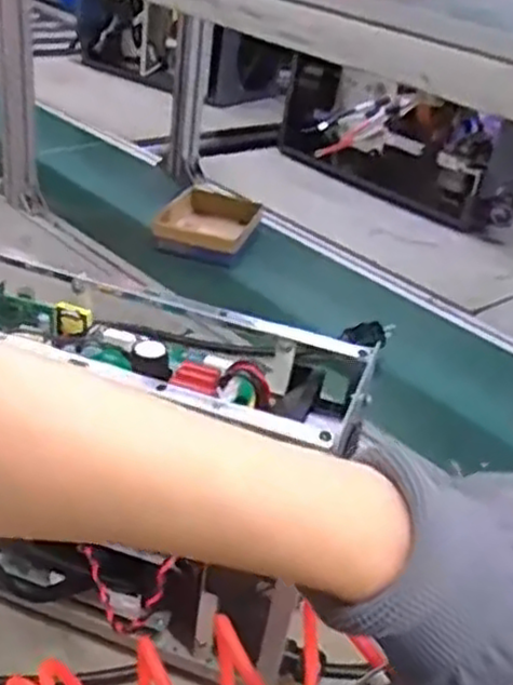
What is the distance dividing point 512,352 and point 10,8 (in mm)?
876

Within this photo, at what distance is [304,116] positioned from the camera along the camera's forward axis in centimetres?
167.5

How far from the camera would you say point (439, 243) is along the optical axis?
141.0 centimetres

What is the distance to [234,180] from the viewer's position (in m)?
1.649

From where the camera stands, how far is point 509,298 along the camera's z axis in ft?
3.950

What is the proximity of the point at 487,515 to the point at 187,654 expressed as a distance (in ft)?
1.149

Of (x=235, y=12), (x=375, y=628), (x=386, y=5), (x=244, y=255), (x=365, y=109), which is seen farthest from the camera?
(x=365, y=109)

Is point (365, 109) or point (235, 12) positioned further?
point (365, 109)

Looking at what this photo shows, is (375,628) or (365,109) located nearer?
(375,628)

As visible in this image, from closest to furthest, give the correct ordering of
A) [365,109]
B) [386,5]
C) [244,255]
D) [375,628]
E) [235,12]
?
[375,628] → [386,5] → [235,12] → [244,255] → [365,109]

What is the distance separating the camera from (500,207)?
1405 mm

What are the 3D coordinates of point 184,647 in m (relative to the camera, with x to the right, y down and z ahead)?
(-0.054, 0.228, 0.539)

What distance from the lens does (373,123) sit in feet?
4.833

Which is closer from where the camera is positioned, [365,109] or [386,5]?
[386,5]

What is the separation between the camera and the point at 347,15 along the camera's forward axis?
789mm

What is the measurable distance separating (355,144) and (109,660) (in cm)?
120.1

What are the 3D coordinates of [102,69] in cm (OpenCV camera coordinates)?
(-43.2, -73.9, 221.1)

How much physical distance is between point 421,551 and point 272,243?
1006 mm

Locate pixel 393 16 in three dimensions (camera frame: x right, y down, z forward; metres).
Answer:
(0.126, -0.298, 0.774)

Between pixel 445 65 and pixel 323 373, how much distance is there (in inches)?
13.50

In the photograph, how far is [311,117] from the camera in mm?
1600

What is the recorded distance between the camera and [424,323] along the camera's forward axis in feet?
3.573

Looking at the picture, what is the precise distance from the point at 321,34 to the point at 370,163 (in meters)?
0.783
